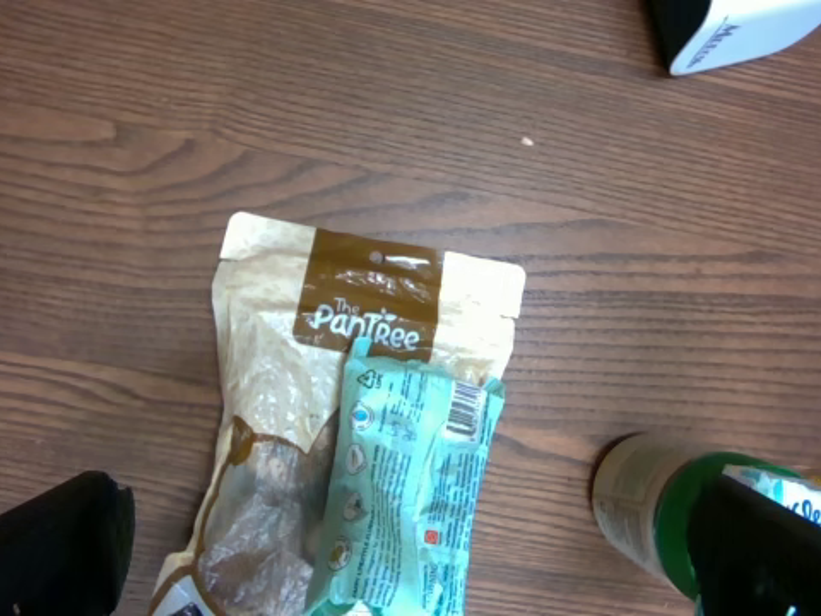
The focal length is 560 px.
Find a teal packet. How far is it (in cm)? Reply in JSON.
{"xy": [418, 416], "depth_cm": 24.9}
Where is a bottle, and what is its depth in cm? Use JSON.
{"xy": [654, 473], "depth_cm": 24.5}
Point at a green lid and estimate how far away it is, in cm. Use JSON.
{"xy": [669, 548], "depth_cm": 22.1}
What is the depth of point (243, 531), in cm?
24.8
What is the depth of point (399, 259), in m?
0.29
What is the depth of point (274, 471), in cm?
25.0
